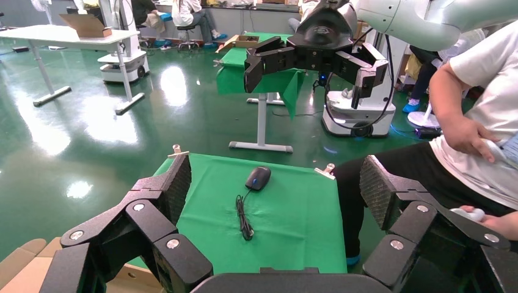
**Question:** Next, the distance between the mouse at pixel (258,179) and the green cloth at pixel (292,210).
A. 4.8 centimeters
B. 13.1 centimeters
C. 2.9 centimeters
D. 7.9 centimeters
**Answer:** B

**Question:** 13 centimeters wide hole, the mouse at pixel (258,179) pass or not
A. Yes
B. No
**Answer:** A

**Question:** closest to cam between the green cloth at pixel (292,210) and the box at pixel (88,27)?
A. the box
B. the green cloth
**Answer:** B

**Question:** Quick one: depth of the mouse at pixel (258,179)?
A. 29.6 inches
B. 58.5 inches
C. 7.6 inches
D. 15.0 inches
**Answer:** A

